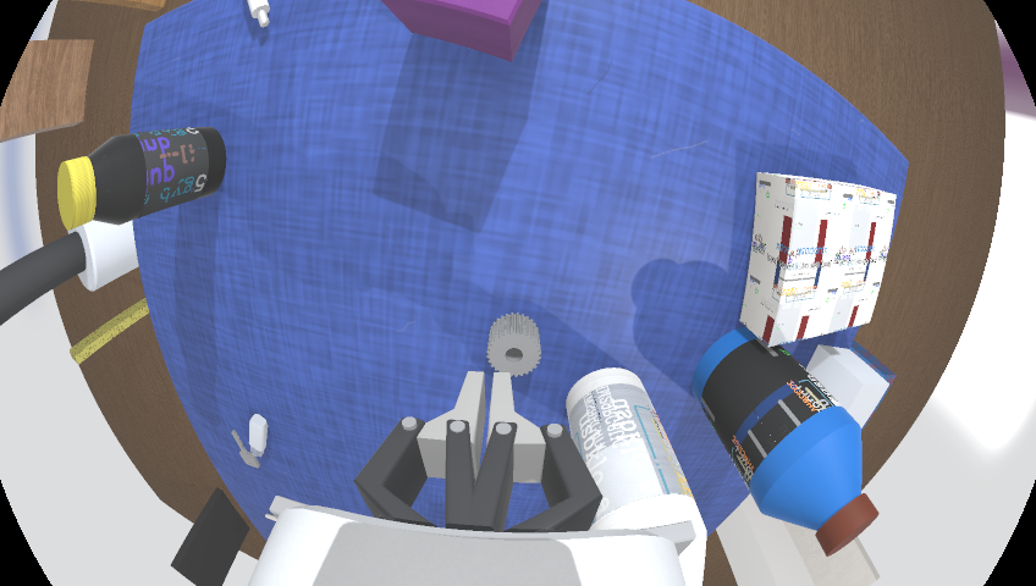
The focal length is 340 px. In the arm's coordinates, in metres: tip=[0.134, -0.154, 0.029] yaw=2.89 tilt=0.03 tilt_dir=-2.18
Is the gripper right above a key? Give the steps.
Key: pixel (244, 453)
Where the gripper would land: (494, 348)
Error right in the picture ≈ -0.251 m
Error up in the picture ≈ -0.152 m
Picture right, in the arm's axes = (cos(yaw), sin(yaw)) = (cos(2.89), sin(2.89)) = (-0.969, 0.249)
Picture up, in the arm's axes = (-sin(yaw), cos(yaw)) = (-0.249, -0.969)
Move = error right × picture right + error up × picture up = -0.251 × (-0.969, 0.249) + (-0.152) × (-0.249, -0.969) = (0.281, 0.085) m
Target = tip + move = (0.134, -0.154) + (0.281, 0.085) = (0.415, -0.069) m
Distance to move = √(0.281² + 0.085²) = 0.294 m
Lined up (within 0.02 m)? 0.294 ≥ 0.02, so no
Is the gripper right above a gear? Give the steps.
Gear: pixel (518, 337)
Where the gripper would land: (494, 348)
Error right in the picture ≈ 0.011 m
Error up in the picture ≈ 0.006 m
Picture right, in the arm's axes = (cos(yaw), sin(yaw)) = (cos(2.89), sin(2.89)) = (-0.969, 0.249)
Picture up, in the arm's axes = (-sin(yaw), cos(yaw)) = (-0.249, -0.969)
Move = error right × picture right + error up × picture up = 0.011 × (-0.969, 0.249) + 0.006 × (-0.249, -0.969) = (-0.012, -0.003) m
Target = tip + move = (0.134, -0.154) + (-0.012, -0.003) = (0.122, -0.157) m
Distance to move = √((-0.012)² + (-0.003)²) = 0.012 m
Lined up (within 0.02 m)? 0.012 < 0.02, so yes
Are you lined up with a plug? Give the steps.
Plug: pixel (258, 435)
Where the gripper would land: (494, 348)
Error right in the picture ≈ -0.198 m
Error up in the picture ≈ -0.105 m
Picture right, in the arm's axes = (cos(yaw), sin(yaw)) = (cos(2.89), sin(2.89)) = (-0.969, 0.249)
Picture up, in the arm's axes = (-sin(yaw), cos(yaw)) = (-0.249, -0.969)
Move = error right × picture right + error up × picture up = -0.198 × (-0.969, 0.249) + (-0.105) × (-0.249, -0.969) = (0.218, 0.052) m
Target = tip + move = (0.134, -0.154) + (0.218, 0.052) = (0.352, -0.102) m
Distance to move = √(0.218² + 0.052²) = 0.224 m
Lined up (within 0.02 m)? 0.224 ≥ 0.02, so no
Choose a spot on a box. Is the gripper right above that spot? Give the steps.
Box: pixel (814, 256)
Where the gripper would land: (494, 348)
Error right in the picture ≈ 0.159 m
Error up in the picture ≈ 0.055 m
Picture right, in the arm's axes = (cos(yaw), sin(yaw)) = (cos(2.89), sin(2.89)) = (-0.969, 0.249)
Picture up, in the arm's axes = (-sin(yaw), cos(yaw)) = (-0.249, -0.969)
Move = error right × picture right + error up × picture up = 0.159 × (-0.969, 0.249) + 0.055 × (-0.249, -0.969) = (-0.168, -0.014) m
Target = tip + move = (0.134, -0.154) + (-0.168, -0.014) = (-0.034, -0.168) m
Distance to move = √((-0.168)² + (-0.014)²) = 0.169 m
Lined up (within 0.02 m)? 0.169 ≥ 0.02, so no
